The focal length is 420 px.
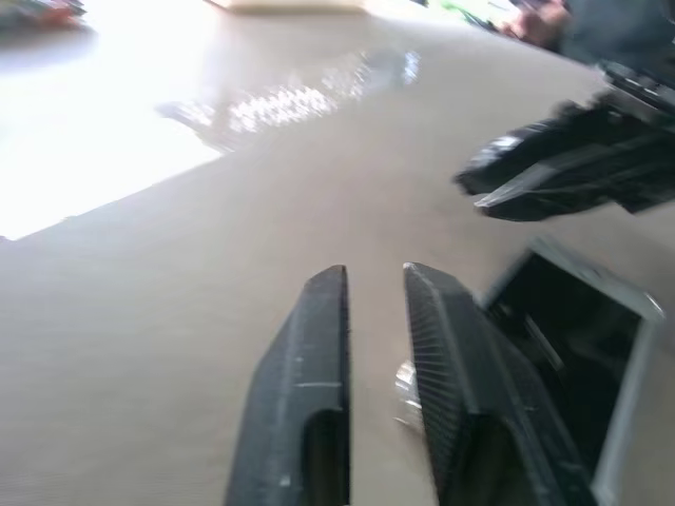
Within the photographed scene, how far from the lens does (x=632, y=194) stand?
0.178m

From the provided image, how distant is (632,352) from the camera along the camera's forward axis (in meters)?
0.165

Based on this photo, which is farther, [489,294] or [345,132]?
[345,132]

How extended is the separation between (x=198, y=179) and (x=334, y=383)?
0.170m

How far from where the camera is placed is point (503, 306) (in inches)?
6.78

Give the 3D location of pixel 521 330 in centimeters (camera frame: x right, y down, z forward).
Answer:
(7.3, 3.0, 16.4)

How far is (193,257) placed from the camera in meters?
0.163

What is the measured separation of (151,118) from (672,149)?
0.862ft

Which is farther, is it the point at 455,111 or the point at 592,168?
the point at 455,111

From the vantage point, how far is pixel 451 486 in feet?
0.205

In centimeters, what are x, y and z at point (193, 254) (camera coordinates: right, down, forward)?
(-5.7, 0.0, 16.4)

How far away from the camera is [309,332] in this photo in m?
0.069

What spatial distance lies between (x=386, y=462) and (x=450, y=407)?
0.060 metres

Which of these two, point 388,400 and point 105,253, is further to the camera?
point 105,253

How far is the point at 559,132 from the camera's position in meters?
0.185

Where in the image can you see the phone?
[571,328]

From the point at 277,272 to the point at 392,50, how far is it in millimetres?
381

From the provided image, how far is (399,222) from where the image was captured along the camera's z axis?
0.206 metres
